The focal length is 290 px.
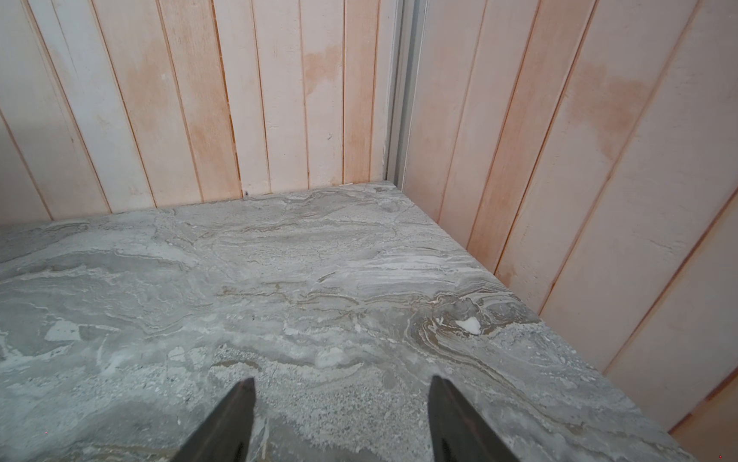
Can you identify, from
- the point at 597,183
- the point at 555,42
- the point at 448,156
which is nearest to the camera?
the point at 597,183

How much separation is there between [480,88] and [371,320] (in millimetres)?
286

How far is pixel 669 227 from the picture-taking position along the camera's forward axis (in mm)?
216

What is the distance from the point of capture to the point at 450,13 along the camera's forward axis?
391 mm

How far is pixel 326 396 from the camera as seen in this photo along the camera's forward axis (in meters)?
0.21

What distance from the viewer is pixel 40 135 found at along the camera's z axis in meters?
0.34

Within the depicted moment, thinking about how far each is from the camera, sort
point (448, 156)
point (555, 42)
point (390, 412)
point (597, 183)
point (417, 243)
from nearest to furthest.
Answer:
point (390, 412), point (597, 183), point (555, 42), point (417, 243), point (448, 156)

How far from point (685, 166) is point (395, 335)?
227mm

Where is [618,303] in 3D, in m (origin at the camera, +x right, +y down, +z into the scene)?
(0.198, 0.054, 0.248)

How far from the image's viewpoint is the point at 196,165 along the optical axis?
428mm

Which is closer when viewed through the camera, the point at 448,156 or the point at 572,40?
the point at 572,40

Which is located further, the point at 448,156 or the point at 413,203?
the point at 413,203

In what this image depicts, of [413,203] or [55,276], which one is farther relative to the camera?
[413,203]

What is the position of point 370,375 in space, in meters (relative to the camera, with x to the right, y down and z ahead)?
(0.000, 0.104, 0.222)

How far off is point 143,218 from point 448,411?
1.569 ft

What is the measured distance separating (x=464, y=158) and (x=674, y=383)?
0.893 feet

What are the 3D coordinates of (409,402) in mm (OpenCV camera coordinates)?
(28, 114, 208)

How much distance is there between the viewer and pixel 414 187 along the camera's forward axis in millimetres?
507

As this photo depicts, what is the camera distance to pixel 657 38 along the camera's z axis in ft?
0.70

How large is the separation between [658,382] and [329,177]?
1.463ft

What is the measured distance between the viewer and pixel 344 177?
1.717 feet

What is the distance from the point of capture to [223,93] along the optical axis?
15.81 inches

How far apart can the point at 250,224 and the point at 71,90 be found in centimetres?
27.4
